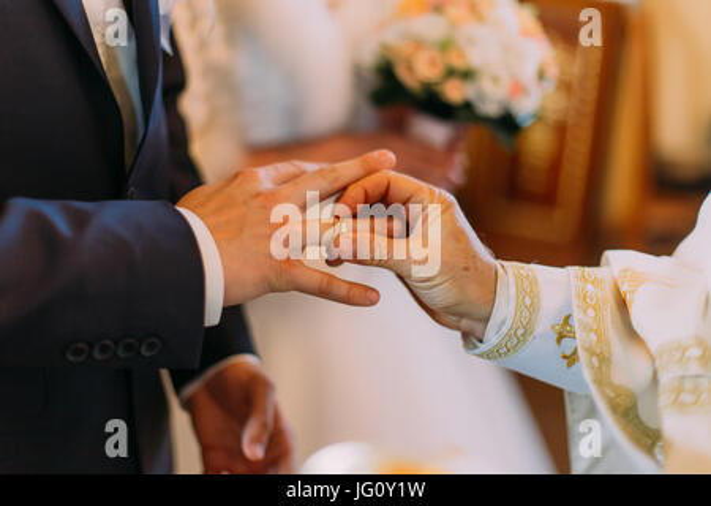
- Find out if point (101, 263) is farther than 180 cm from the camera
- No
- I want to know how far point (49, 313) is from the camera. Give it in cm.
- 90.0 cm
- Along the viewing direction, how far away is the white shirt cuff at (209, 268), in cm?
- 94.2 cm
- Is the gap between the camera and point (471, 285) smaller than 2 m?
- Yes
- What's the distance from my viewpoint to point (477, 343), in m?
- 1.044 m
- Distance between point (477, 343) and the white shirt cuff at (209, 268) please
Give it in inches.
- 10.0 in
